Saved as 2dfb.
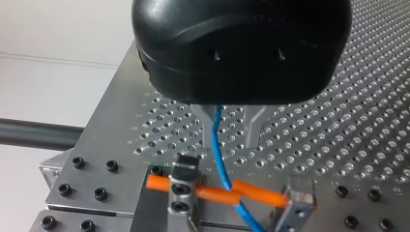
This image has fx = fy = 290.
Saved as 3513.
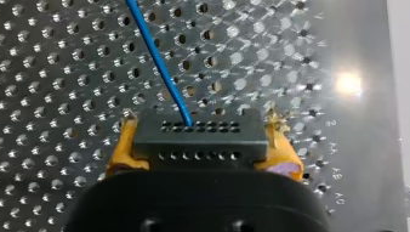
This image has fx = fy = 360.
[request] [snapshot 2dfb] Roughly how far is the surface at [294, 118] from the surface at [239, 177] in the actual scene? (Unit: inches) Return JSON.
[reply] {"answer_in": 4.6}
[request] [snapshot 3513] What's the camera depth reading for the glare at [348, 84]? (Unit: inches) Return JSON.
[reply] {"answer_in": 11.3}
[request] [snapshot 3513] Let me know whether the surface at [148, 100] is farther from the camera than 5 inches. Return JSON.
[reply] {"answer": true}
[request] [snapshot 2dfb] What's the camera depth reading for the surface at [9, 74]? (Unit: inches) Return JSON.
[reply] {"answer_in": 55.8}
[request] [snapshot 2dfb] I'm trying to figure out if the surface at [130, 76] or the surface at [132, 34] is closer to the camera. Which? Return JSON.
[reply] {"answer": "surface at [130, 76]"}
